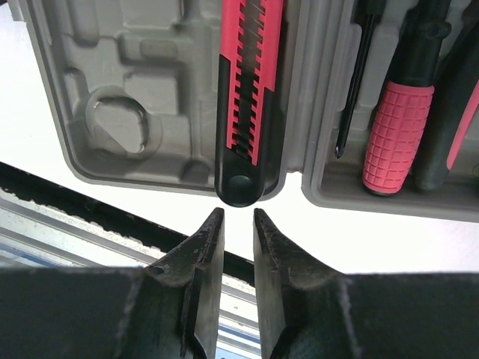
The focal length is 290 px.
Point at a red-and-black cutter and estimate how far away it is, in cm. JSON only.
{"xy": [250, 22], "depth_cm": 11.4}
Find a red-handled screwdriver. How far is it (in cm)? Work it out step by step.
Pixel: (400, 121)
Edges: (385, 88), (430, 102)
Apparent span = sqrt((430 - 385)^2 + (102 - 88)^2) = 47 px
Physical span: about 2.0 cm
Depth = focal length * physical span / apparent span = 290 * 2.0 / 47 = 12.3 cm
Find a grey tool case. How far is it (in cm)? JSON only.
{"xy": [129, 66], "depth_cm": 14.6}
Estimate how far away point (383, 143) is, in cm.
13.8
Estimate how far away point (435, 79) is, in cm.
12.8
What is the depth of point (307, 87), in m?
0.132
